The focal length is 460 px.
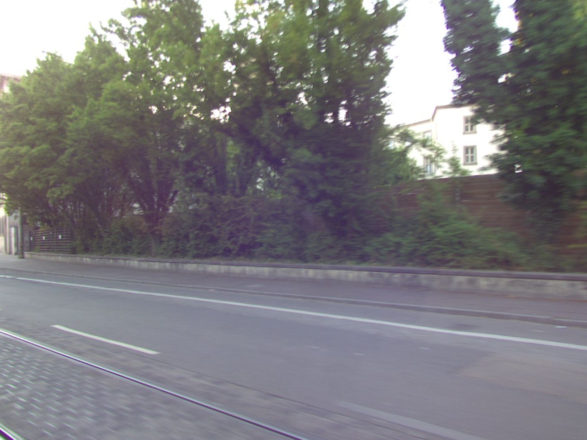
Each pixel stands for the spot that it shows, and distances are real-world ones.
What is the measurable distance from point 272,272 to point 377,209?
4100 mm

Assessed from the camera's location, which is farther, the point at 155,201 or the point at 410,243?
the point at 155,201

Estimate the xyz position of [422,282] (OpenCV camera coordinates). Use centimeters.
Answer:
(334, 159, 1211)

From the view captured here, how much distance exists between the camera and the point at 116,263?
23854mm

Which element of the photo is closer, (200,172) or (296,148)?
(296,148)

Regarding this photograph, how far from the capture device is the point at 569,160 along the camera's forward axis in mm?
10808

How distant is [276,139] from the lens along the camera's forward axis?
43.1 ft

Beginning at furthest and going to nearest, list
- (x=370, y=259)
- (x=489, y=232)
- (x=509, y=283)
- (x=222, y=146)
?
(x=222, y=146)
(x=370, y=259)
(x=489, y=232)
(x=509, y=283)

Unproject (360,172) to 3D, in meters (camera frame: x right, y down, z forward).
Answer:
(1.93, -1.34, 13.56)

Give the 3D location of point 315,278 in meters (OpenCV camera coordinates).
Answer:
(0.68, 1.79, 14.37)

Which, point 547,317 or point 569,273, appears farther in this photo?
point 569,273

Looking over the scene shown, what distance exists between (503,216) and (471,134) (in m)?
53.0

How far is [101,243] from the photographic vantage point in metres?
28.5

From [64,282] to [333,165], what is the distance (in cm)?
1317

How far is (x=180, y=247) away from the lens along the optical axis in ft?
67.5

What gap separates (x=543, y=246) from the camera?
11.8m

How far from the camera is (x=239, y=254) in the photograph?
1787 cm

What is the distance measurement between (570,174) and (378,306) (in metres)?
5.27

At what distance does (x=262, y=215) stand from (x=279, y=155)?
3.96m

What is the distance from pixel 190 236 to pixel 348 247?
7751mm

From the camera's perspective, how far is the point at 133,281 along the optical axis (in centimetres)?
1785

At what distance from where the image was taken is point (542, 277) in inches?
405

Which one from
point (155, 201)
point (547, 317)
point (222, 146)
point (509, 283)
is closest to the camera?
point (547, 317)
